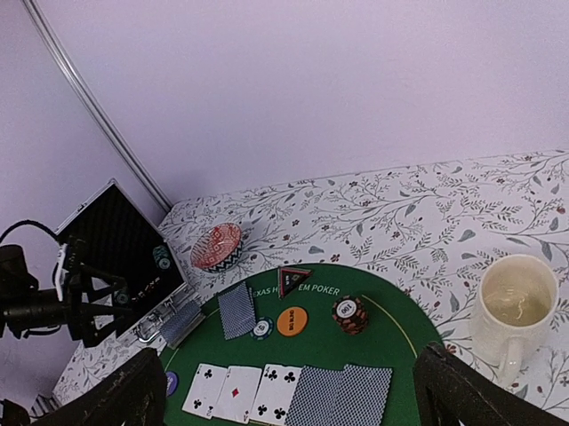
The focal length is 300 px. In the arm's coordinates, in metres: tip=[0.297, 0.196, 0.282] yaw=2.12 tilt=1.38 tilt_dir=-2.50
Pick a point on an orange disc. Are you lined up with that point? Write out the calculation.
Orange disc: pixel (293, 319)
Going straight down, the gripper lands: below the image
Error right in the image: about -0.116 m
Error up in the image: about 0.203 m
Image right, in the arm's axes = (cos(yaw), sin(yaw)) = (cos(2.12), sin(2.12)) = (-0.522, 0.853)
Image up, in the arm's axes = (-sin(yaw), cos(yaw)) = (-0.853, -0.522)
Move = error right * image right + error up * image up = -0.116 * (-0.522, 0.853) + 0.203 * (-0.853, -0.522) = (-0.113, -0.205) m
Goal = tip + move = (0.297, 0.196) + (-0.113, -0.205) = (0.184, -0.009) m
Distance to move = sqrt((-0.113)^2 + (-0.205)^2) = 0.234 m
Lined up (within 0.02 m)? 0.234 >= 0.02, so no
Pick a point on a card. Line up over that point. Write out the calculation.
Card: pixel (208, 381)
Going straight down, the gripper lands: below the image
Error right in the image: about -0.258 m
Error up in the image: about 0.122 m
Image right, in the arm's axes = (cos(yaw), sin(yaw)) = (cos(2.12), sin(2.12)) = (-0.522, 0.853)
Image up, in the arm's axes = (-sin(yaw), cos(yaw)) = (-0.853, -0.522)
Move = error right * image right + error up * image up = -0.258 * (-0.522, 0.853) + 0.122 * (-0.853, -0.522) = (0.031, -0.284) m
Goal = tip + move = (0.297, 0.196) + (0.031, -0.284) = (0.328, -0.088) m
Distance to move = sqrt(0.031^2 + (-0.284)^2) = 0.286 m
Lined up before the move (within 0.02 m)? 0.286 >= 0.02, so no
